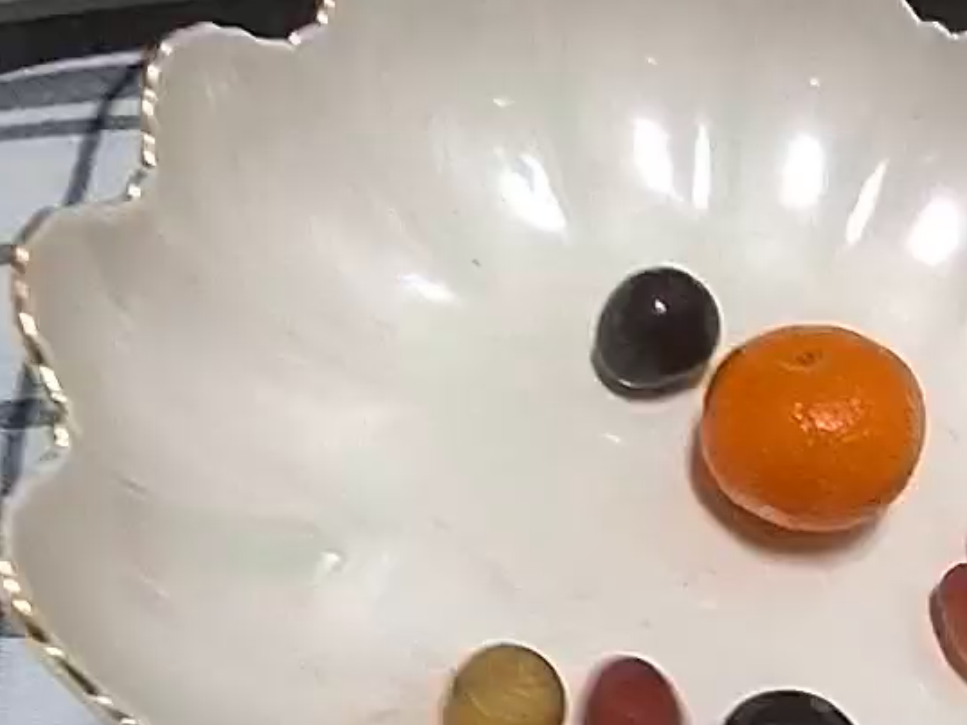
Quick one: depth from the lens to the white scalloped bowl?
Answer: About 0.23 metres
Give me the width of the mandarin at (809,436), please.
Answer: About 0.04 metres
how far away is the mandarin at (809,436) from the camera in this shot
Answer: About 0.21 metres
